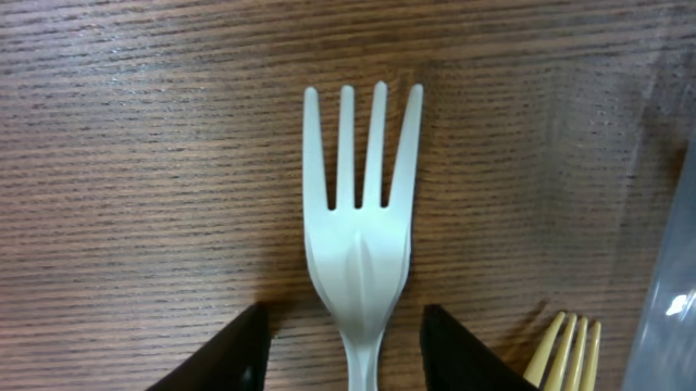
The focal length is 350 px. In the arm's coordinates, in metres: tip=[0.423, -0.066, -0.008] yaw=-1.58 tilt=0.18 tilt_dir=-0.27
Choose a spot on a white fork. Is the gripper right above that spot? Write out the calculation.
White fork: at (362, 217)
Going straight down, the gripper lands at: (344, 321)
Error right in the picture ≈ 0.005 m
Error up in the picture ≈ 0.030 m
Picture right, in the arm's axes = (cos(yaw), sin(yaw)) = (cos(-1.58), sin(-1.58)) = (-0.009, -1.000)
Picture up, in the arm's axes = (-sin(yaw), cos(yaw)) = (1.000, -0.009)
Move = error right × picture right + error up × picture up = 0.005 × (-0.009, -1.000) + 0.030 × (1.000, -0.009) = (0.030, -0.005) m
New position = tip + move = (0.423, -0.066) + (0.030, -0.005) = (0.453, -0.071) m
Length of the move = √(0.030² + (-0.005)²) = 0.030 m
Lined up (within 0.02 m)? 0.030 ≥ 0.02, so no
